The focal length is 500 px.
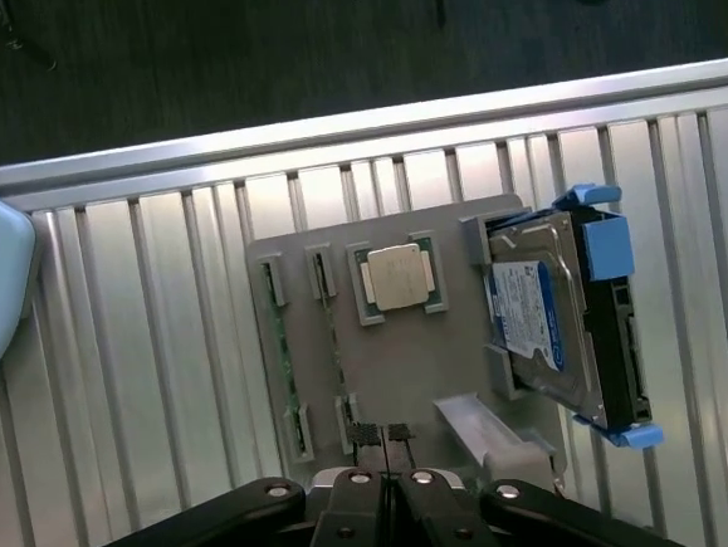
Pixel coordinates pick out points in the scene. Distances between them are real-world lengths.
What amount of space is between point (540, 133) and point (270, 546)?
1.182 ft

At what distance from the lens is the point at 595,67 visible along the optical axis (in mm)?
1258

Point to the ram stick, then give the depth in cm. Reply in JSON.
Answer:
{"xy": [281, 353], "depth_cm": 33.6}

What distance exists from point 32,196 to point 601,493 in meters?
0.486

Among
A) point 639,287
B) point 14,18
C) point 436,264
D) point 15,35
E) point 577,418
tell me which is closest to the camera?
point 577,418

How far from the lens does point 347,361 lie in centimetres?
36.2

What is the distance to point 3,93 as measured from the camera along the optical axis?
117.2 centimetres

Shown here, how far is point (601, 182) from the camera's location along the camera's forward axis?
0.380m

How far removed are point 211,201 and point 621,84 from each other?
32.4cm

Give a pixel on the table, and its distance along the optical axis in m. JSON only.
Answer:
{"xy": [147, 353], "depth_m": 0.364}

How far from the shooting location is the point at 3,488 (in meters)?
0.358

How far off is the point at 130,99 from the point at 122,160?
96.7 cm

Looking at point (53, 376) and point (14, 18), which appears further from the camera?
point (14, 18)

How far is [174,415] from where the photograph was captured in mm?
365

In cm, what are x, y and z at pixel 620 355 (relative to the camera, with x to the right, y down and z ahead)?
(11.5, 3.7, 22.1)

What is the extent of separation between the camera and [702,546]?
1.251 feet

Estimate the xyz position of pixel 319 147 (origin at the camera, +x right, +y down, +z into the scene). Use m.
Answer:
(-0.033, -0.094, 0.371)

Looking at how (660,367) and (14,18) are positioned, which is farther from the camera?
(14,18)

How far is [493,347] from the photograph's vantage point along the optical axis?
354mm
